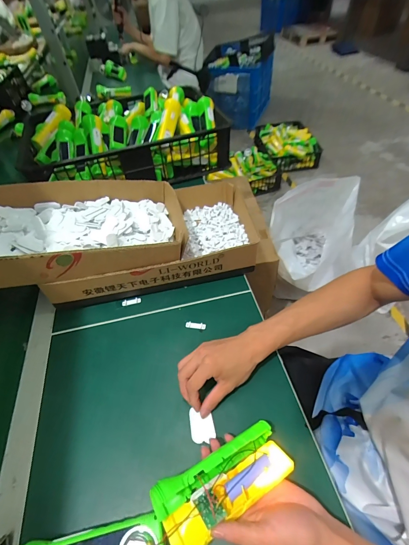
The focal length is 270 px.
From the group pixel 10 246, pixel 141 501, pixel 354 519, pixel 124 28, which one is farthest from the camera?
pixel 124 28

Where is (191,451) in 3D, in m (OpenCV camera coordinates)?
(-0.018, 0.253, 0.387)

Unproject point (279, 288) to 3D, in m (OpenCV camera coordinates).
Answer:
(0.379, 0.080, 1.390)

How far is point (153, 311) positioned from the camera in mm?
543

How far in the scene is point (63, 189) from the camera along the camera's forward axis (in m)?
0.588

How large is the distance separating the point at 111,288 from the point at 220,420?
302mm

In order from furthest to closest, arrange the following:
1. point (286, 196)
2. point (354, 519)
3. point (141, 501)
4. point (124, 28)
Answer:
point (124, 28) > point (286, 196) > point (354, 519) > point (141, 501)

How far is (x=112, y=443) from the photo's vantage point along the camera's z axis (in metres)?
0.416

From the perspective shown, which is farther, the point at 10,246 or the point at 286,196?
the point at 286,196

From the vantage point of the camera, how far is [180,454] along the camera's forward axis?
15.39 inches

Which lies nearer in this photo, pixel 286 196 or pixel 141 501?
pixel 141 501

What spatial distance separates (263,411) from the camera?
0.415m

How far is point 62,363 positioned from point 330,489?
452mm

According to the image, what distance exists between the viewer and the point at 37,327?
0.530 meters

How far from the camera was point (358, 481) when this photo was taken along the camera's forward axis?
1.341 ft

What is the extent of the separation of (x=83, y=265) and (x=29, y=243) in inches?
5.92

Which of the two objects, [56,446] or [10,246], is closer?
[56,446]

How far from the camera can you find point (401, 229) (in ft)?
3.323

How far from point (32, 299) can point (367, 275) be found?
685 millimetres

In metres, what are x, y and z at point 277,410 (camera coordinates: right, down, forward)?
(0.110, 0.208, 0.417)

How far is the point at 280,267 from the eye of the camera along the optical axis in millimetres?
1032

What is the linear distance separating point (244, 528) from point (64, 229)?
0.523 meters

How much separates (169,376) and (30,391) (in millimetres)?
233
